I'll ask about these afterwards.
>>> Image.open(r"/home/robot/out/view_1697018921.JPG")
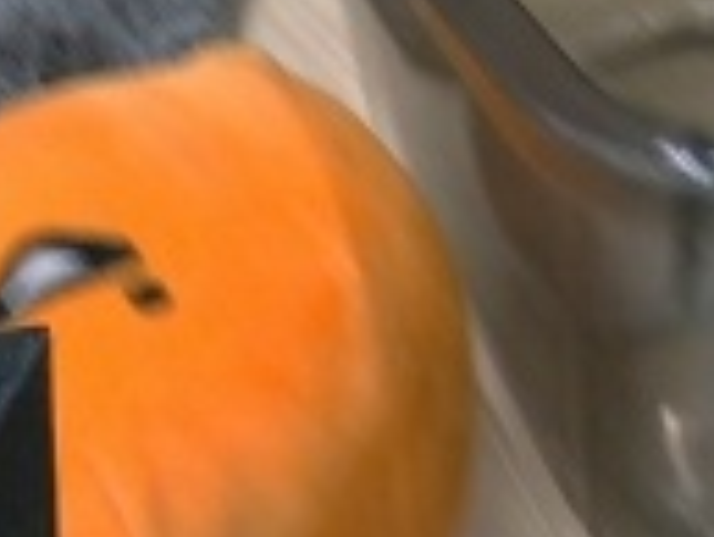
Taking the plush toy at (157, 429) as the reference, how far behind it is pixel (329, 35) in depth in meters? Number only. 0.248
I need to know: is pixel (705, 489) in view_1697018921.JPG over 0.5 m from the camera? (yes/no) no
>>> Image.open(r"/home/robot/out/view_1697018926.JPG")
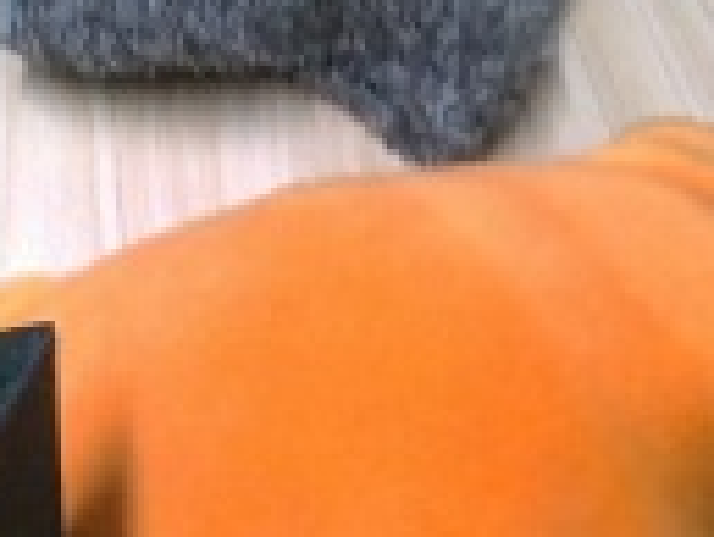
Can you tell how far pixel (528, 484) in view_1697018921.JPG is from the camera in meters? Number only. 0.268
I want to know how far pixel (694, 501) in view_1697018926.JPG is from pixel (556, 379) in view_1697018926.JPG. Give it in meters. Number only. 0.017
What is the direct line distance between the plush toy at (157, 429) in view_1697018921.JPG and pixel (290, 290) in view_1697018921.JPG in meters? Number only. 0.030
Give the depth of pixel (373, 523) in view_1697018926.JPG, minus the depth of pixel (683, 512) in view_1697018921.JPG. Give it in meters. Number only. -0.115
